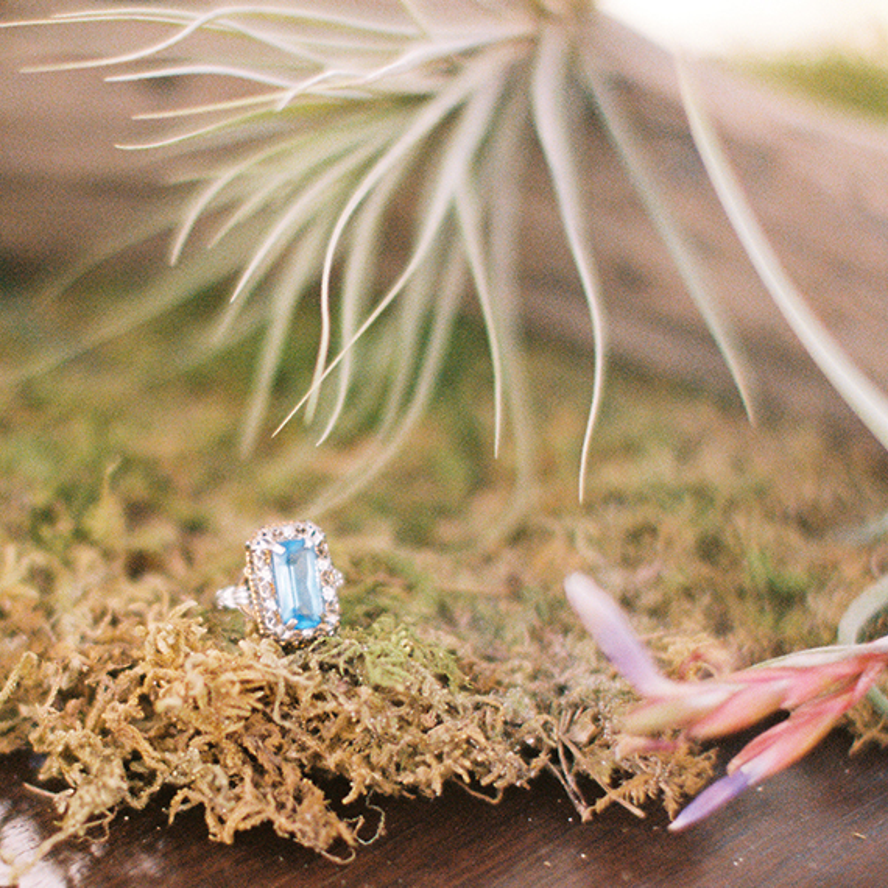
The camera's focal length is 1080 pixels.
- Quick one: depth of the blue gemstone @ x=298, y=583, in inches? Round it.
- 6 in
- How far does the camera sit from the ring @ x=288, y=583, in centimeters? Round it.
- 15 cm
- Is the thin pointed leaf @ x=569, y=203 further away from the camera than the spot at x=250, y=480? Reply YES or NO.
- NO
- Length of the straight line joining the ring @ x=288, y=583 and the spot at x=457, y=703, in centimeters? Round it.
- 3 cm
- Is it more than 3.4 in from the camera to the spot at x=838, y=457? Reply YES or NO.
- YES
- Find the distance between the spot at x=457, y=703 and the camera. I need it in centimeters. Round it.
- 14 cm
